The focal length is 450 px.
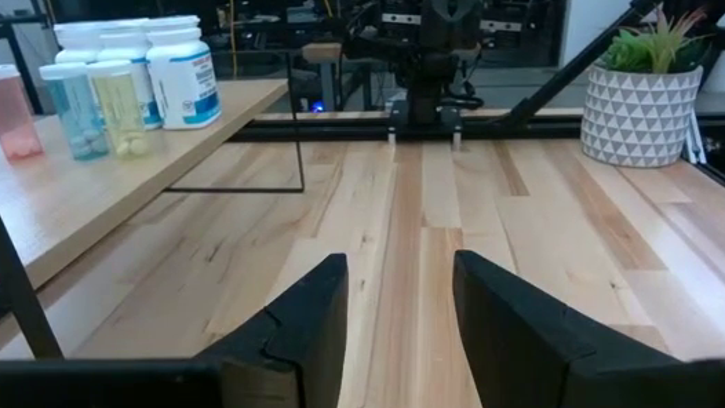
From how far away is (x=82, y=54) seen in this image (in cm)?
34.3

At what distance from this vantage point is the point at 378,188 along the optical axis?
0.587 m

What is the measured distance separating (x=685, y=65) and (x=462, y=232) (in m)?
0.382

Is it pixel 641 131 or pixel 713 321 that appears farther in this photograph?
pixel 641 131

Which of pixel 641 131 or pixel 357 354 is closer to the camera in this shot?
pixel 357 354

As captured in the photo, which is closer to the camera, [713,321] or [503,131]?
[713,321]

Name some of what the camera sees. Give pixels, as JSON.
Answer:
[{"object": "bottles", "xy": [135, 73]}]

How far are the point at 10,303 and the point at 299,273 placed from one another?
0.867ft

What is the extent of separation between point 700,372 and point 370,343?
0.316 meters

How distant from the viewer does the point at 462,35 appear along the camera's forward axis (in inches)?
21.30

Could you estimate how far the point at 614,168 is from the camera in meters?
0.601

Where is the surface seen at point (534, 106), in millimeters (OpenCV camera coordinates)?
(278, -157, 720)

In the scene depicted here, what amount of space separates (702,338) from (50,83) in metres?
0.478

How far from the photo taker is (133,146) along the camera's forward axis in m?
0.297

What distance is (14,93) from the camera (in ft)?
0.966

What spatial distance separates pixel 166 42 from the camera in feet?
1.099

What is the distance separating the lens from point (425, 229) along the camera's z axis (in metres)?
0.485

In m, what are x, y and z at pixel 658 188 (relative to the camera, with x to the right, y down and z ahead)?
(0.361, -0.019, 0.543)
